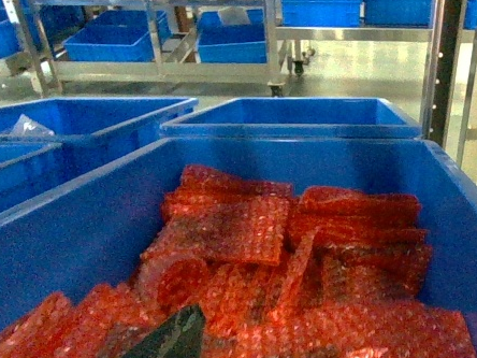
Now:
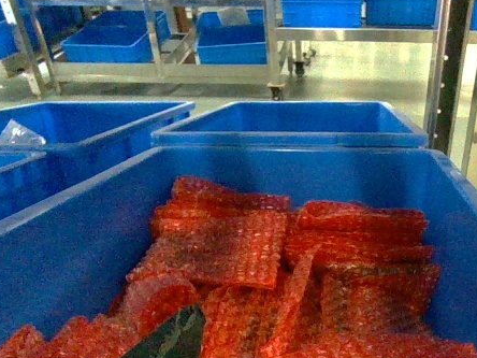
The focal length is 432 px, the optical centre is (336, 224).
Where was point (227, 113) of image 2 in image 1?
[230, 108]
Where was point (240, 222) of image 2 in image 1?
[245, 206]
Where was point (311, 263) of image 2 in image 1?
[311, 243]
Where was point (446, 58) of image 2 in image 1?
[440, 56]
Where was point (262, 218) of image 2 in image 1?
[266, 203]
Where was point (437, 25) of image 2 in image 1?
[432, 23]
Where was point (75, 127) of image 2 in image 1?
[82, 122]
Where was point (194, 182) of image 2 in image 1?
[202, 170]
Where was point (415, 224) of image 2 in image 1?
[409, 208]
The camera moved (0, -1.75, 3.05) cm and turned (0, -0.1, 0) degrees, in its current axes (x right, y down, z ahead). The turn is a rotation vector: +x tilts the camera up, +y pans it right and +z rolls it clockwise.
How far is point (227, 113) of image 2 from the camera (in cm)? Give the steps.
Match in image 1: (230, 108)
Lens distortion: small
With the camera's turn undone = (230, 108) rotated by (0, 0.1, 0) degrees = (231, 108)
Disparity in y = 108 - 113 = -5 px, too small to triangulate
Depth ≈ 85.7 cm
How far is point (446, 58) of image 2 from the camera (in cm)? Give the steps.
Match in image 1: (440, 56)
Lens distortion: small
With the camera's turn undone = (440, 56) rotated by (0, 0.1, 0) degrees = (441, 56)
Disparity in x = 441 - 446 = -5 px, too small to triangulate
Depth ≈ 73.6 cm
